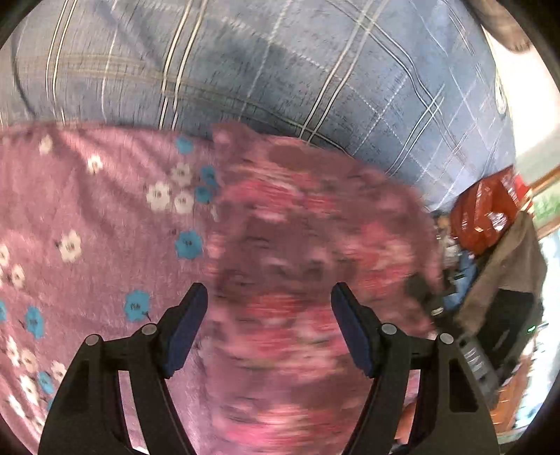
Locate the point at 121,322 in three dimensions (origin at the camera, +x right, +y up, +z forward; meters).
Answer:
(-0.110, -0.066, 0.120)

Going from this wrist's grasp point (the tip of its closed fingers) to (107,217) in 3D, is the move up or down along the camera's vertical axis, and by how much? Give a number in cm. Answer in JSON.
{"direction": "up", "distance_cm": 4.6}

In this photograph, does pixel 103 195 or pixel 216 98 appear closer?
pixel 103 195

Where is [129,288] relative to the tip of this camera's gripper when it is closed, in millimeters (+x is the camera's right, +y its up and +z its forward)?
(-105, -8, 1)

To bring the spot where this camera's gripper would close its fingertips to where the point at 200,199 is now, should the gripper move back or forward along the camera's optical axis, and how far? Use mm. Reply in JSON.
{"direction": "forward", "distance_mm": 50}

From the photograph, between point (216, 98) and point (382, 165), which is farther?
point (382, 165)

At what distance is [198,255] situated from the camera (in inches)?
6.59

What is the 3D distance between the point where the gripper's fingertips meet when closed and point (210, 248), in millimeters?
69

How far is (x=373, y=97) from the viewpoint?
0.188m

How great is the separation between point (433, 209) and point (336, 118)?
1.247 ft

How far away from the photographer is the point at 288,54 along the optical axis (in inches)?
5.68

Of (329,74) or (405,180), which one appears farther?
(405,180)

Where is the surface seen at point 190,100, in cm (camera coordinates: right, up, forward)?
(-7.6, 12.3, 16.5)

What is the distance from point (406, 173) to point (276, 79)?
261mm

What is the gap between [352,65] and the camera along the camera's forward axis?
156 millimetres

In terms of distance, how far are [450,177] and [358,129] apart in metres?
0.294

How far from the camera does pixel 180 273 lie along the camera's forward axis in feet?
0.510

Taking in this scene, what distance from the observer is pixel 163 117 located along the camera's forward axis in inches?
6.72

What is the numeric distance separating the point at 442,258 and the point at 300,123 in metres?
0.441

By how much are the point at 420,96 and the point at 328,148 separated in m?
0.152

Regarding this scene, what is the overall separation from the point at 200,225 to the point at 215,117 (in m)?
0.109

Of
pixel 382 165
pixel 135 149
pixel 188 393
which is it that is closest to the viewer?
pixel 188 393

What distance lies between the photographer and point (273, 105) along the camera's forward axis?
18.8 centimetres

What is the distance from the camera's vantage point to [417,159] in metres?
0.275

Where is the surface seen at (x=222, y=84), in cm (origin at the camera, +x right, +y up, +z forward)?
(-4.5, 13.4, 15.9)

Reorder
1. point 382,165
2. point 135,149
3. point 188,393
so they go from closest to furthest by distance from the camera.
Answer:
point 188,393 → point 135,149 → point 382,165

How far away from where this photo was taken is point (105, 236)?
0.429 ft
